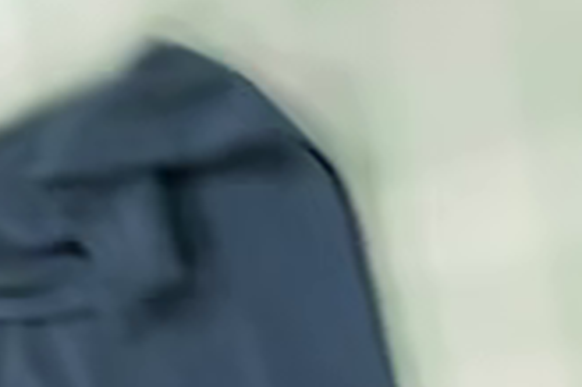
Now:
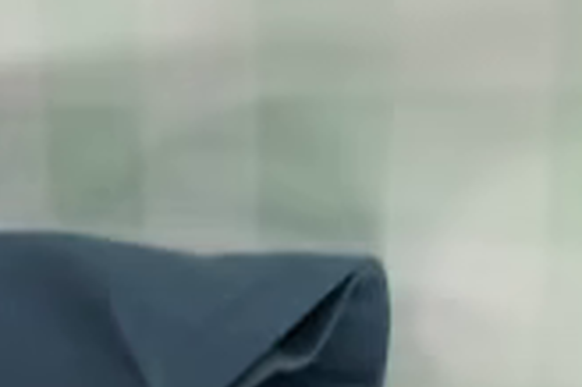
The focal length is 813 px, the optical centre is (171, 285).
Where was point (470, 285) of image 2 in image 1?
[257, 13]
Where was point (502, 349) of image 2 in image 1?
[285, 45]
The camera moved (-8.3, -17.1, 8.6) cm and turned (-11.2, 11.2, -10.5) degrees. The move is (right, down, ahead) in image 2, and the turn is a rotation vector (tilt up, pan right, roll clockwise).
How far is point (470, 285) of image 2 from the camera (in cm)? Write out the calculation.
Same point in image 1: (257, 13)
Lens distortion: small
With the camera's turn undone = (257, 13) rotated by (11.2, -11.2, 10.5) degrees = (166, -167)
Disparity in y = -167 - 285 = -452 px
Pixels from centre = -167 - 285 = -452 px
Depth = (focal length * move down - pixels from centre * move ahead) / disparity = (813 * (-17.1) - (-452) * 8.6) / (-452) = (-13902.3 - (-3887.2)) / (-452) = -10015.1 / (-452) = 22.2 cm
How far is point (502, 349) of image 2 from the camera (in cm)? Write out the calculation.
Same point in image 1: (285, 45)
Lens distortion: small
With the camera's turn undone = (285, 45) rotated by (11.2, -11.2, 10.5) degrees = (188, -123)
Disparity in y = -123 - 349 = -472 px
Pixels from centre = -123 - 285 = -408 px
Depth = (focal length * move down - pixels from centre * move ahead) / disparity = (813 * (-17.1) - (-408) * 8.6) / (-472) = (-13902.3 - (-3508.8)) / (-472) = -10393.5 / (-472) = 22.0 cm
